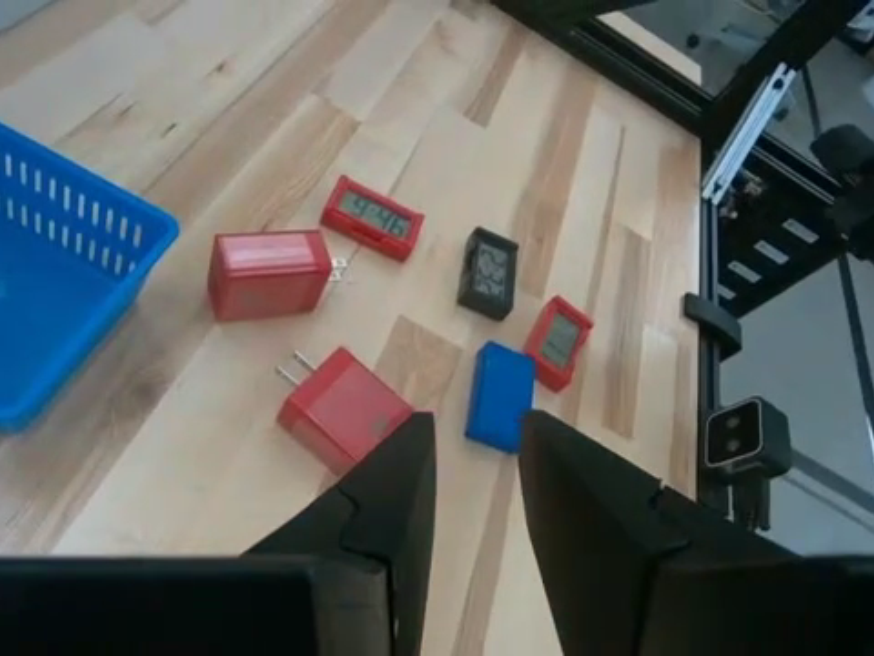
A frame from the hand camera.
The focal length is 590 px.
Is 'go left' good advice for getting the gripper to the red block at (x=270, y=270), judging by the camera view? yes
From the camera's view, which way would the red clock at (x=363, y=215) have to be slid to move it toward the gripper, right or left? right
